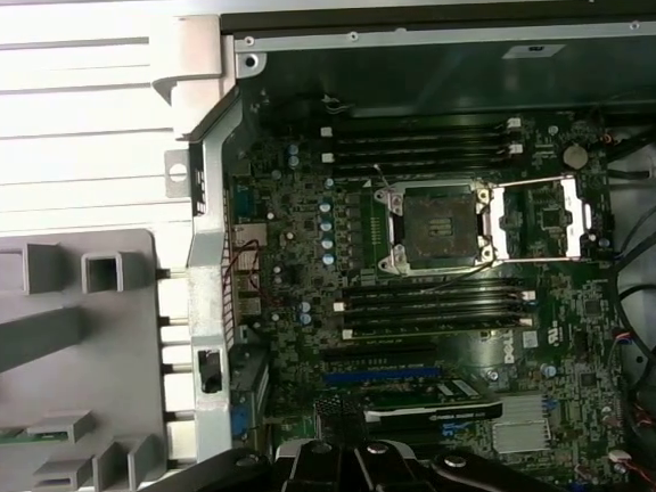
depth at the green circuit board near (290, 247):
359 mm
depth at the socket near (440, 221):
364 mm
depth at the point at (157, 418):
367 mm
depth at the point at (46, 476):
337 mm
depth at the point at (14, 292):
327 mm
